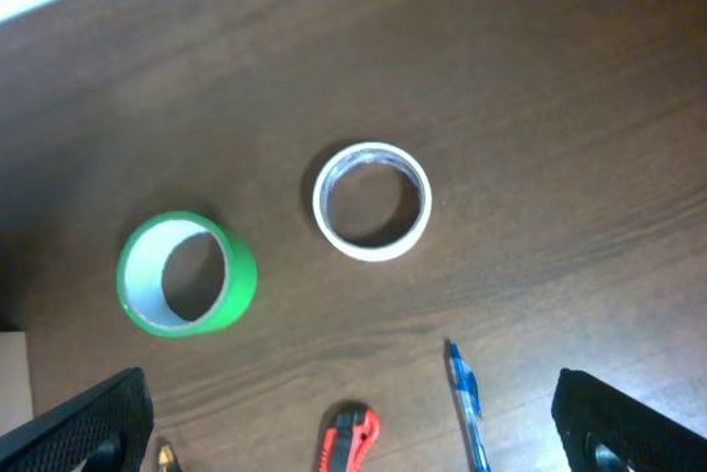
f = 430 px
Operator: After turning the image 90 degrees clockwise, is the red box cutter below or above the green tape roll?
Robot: below
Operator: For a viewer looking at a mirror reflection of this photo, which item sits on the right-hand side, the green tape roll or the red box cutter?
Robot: the green tape roll
